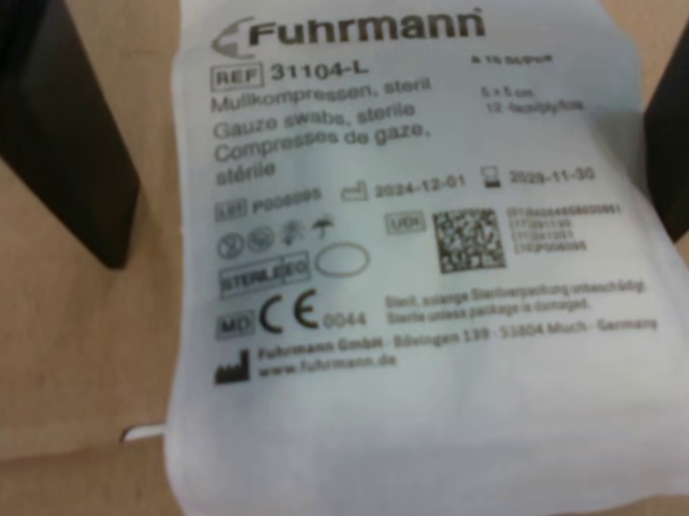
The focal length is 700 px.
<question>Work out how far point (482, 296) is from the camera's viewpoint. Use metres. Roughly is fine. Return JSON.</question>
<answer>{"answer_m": 0.10}</answer>
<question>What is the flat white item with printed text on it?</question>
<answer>A packet of sterile gauze swabs</answer>
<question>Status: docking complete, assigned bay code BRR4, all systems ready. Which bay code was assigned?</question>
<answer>The assigned bay code is BRR4.</answer>
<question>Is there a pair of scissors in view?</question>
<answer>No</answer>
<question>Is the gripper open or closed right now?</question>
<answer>Open</answer>
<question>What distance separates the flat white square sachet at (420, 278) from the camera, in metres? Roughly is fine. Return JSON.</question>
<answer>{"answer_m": 0.10}</answer>
